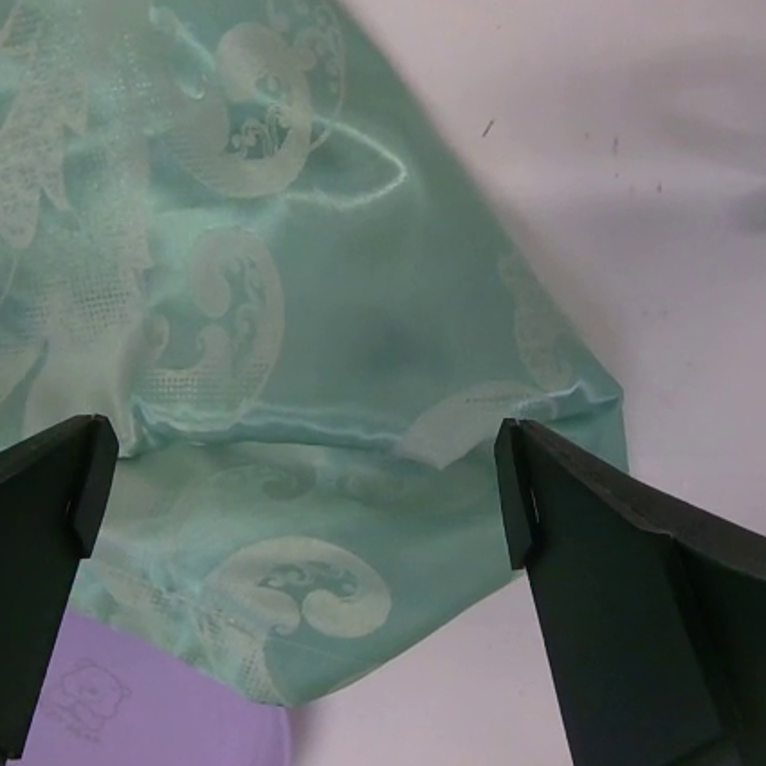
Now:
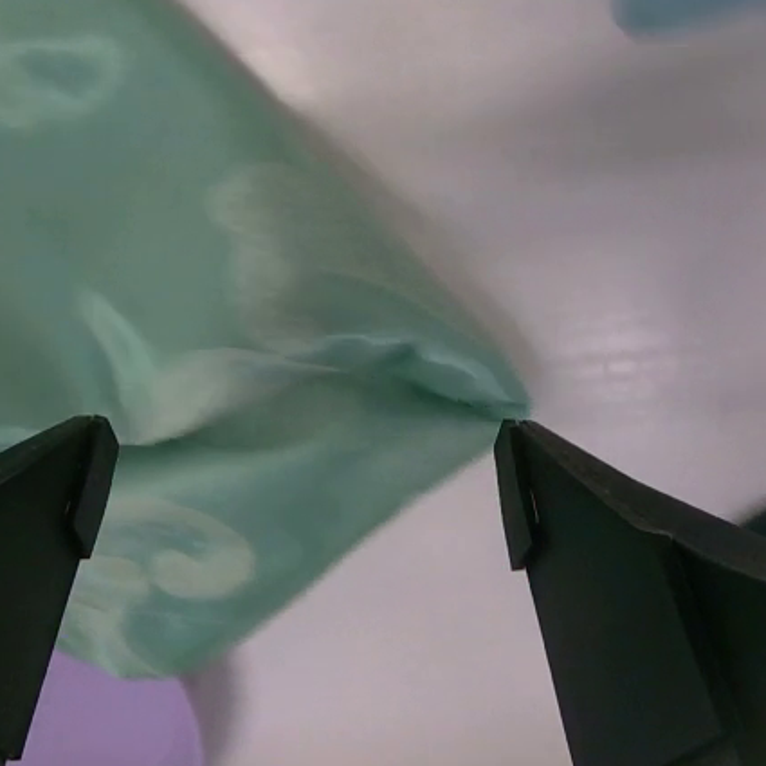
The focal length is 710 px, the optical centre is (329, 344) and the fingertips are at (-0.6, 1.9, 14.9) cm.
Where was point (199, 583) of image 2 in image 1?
[343, 622]
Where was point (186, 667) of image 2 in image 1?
[305, 697]
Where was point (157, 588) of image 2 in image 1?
[306, 622]
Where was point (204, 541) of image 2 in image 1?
[354, 585]
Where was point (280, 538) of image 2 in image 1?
[423, 591]
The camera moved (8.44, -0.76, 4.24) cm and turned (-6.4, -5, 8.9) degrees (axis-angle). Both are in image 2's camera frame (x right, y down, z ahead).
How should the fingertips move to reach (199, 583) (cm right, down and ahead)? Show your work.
Same point in image 1: (343, 622)
Lens distortion: small
Without the rotation = (343, 622) rotated by (6.4, 5, -8.9) degrees = (439, 526)
Disparity in x = 439 - 199 = 240 px
Pixels from centre = 439 - 329 = 110 px
Depth = (focal length × move right - pixels from centre × move ahead) / disparity = (710 × 8.44 - 110 × 4.24) / 240 = (5992.4 - 466.4) / 240 = 5526 / 240 = 23.0 cm
Right of the camera = (x - centre x) × depth / focal length = (199 - 329) × 23.0 / 710 = -4.2 cm
Down from the camera = (y - centre y) × depth / focal length = (583 - 344) × 23.0 / 710 = 7.7 cm
Offset = (right, down, depth) - fingertips = (-4.2, 7.7, 23.0) - (-0.6, 1.9, 14.9) = (-3.6, 5.8, 8.1) cm
Would the fingertips close on that exact spot? no
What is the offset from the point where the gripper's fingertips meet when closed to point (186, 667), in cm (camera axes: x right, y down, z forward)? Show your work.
Same point in image 1: (305, 697)
Lens distortion: small
Without the rotation = (305, 697) rotated by (6.4, 5, -8.9) degrees = (413, 599)
Disparity in x = 413 - 186 = 227 px
Pixels from centre = 413 - 329 = 84 px
Depth = (focal length × move right - pixels from centre × move ahead) / disparity = (710 × 8.44 - 84 × 4.24) / 227 = (5992.4 - 356.16) / 227 = 5636.24 / 227 = 24.8 cm
Right of the camera = (x - centre x) × depth / focal length = (186 - 329) × 24.8 / 710 = -5.0 cm
Down from the camera = (y - centre y) × depth / focal length = (667 - 344) × 24.8 / 710 = 11.3 cm
Offset = (right, down, depth) - fingertips = (-5.0, 11.3, 24.8) - (-0.6, 1.9, 14.9) = (-4.4, 9.4, 9.9) cm
Would the fingertips close on that exact spot? no
